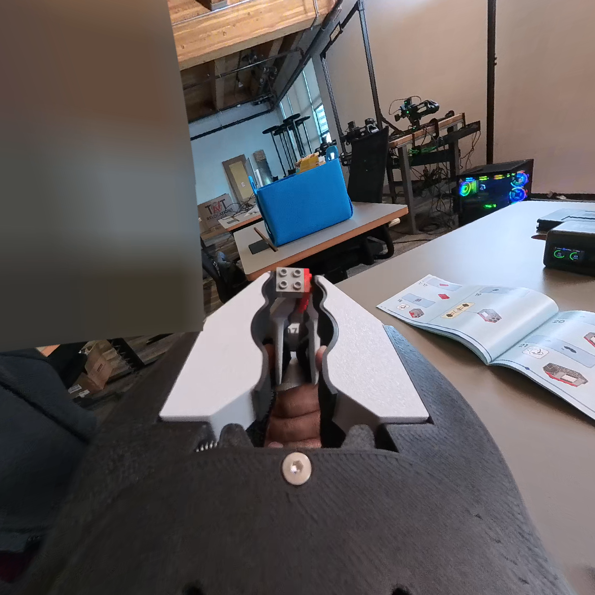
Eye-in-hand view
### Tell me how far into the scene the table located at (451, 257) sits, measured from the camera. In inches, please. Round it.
20

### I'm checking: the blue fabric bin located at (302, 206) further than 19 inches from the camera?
Yep

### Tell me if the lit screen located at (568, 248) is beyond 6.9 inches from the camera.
Yep

